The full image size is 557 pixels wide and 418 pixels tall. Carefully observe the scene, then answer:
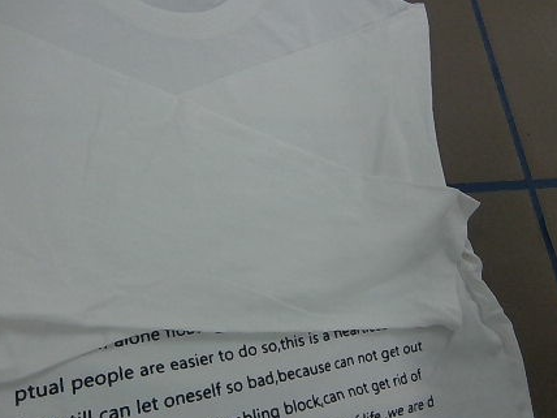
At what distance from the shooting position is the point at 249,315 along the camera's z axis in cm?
45.4

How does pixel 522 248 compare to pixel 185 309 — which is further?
pixel 522 248

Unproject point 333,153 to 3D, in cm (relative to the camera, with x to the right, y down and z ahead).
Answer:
(4.9, -5.0, 53.5)

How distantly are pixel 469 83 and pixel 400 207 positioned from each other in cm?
19.5

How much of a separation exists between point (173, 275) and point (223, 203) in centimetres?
7.1

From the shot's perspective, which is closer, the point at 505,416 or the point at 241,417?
the point at 241,417

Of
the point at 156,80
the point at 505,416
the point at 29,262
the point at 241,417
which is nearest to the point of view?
the point at 29,262

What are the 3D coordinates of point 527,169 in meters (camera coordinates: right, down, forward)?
(0.268, -0.042, 0.651)

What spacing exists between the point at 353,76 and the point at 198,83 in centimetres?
16.0

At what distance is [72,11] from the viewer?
18.31 inches

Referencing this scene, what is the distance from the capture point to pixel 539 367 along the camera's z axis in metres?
0.573

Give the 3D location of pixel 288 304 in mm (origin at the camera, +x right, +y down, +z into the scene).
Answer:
(8, 73, 470)

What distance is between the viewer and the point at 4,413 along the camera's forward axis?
36.7cm

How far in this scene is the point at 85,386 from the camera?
1.284 feet

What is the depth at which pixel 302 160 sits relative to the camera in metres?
0.518

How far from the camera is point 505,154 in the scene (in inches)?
25.28

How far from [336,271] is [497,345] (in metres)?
0.175

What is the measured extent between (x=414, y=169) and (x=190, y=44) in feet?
0.768

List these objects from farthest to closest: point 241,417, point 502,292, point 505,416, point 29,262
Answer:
1. point 502,292
2. point 505,416
3. point 241,417
4. point 29,262

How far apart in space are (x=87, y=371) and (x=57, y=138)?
0.163m

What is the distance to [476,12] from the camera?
0.694m

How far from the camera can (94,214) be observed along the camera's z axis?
1.396 feet

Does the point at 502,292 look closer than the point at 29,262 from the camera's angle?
No
